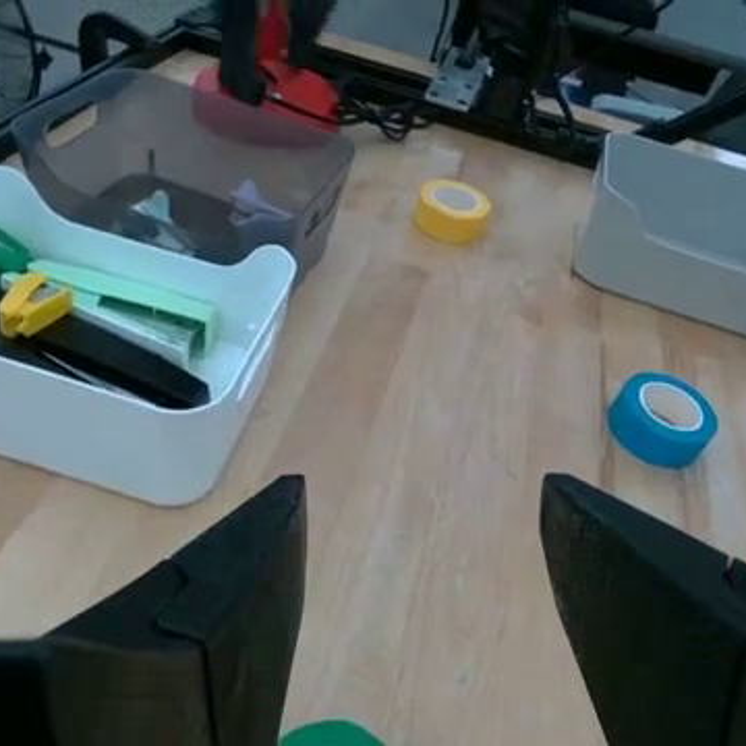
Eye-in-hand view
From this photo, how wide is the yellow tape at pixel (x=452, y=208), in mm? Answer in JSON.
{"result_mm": 56}

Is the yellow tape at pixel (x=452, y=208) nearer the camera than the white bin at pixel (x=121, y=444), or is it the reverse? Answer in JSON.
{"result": "white bin"}

